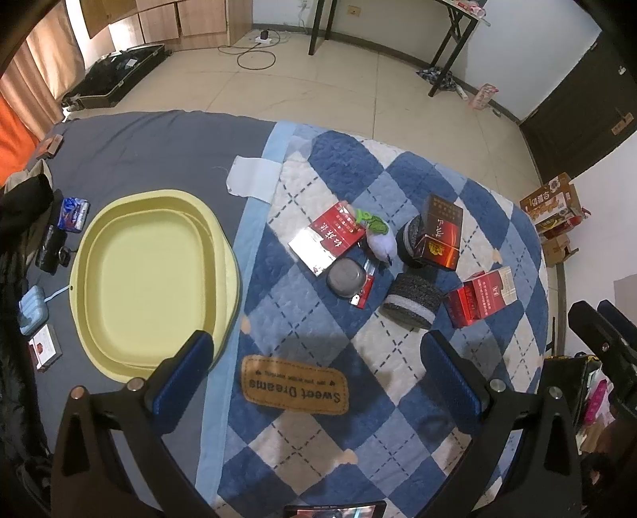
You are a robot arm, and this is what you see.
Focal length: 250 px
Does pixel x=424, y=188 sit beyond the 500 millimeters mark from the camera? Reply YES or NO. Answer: NO.
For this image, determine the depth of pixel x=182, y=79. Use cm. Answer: 90.1 centimeters or so.
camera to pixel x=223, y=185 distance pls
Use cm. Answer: It's about 31.4 centimeters away.
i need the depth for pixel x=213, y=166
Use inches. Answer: Pixel x=213, y=166 sits about 12.6 inches away.
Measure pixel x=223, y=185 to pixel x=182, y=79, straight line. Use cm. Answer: approx 120.6 centimeters
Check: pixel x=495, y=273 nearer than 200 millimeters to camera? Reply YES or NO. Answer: NO.
